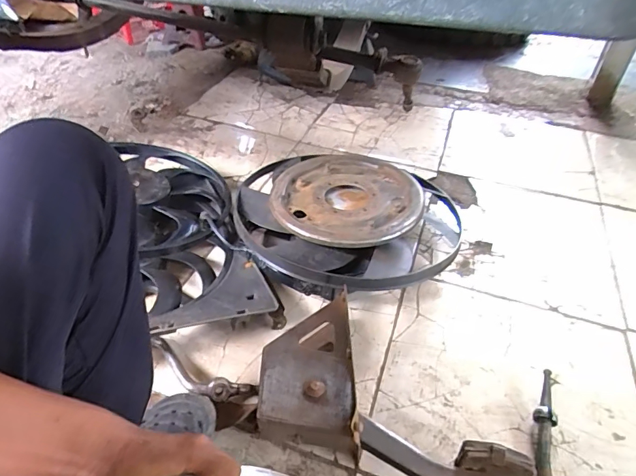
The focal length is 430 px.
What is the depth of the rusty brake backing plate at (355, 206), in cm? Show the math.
Opposite edges: (269, 200), (424, 200)
Actual size ≈ 30.3 cm
Size in pixels = 424 - 269 = 155 px
Distance = focal length * actual size / size in pixels = 430 * 30.3 / 155 = 84.1 cm
